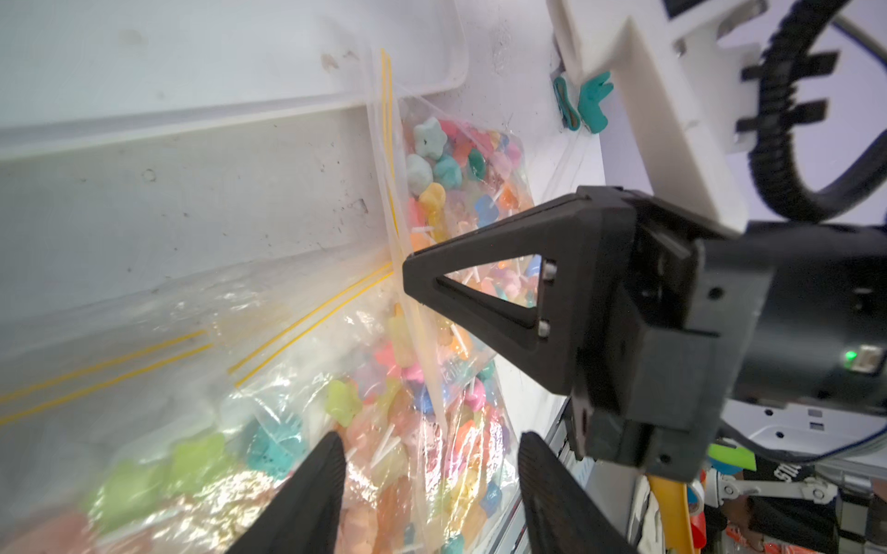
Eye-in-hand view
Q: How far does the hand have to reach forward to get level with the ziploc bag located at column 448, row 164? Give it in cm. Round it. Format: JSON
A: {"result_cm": 16}
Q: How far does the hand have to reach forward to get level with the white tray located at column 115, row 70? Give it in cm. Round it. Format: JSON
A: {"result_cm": 6}
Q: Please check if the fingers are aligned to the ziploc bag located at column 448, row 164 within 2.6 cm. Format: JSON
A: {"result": false}
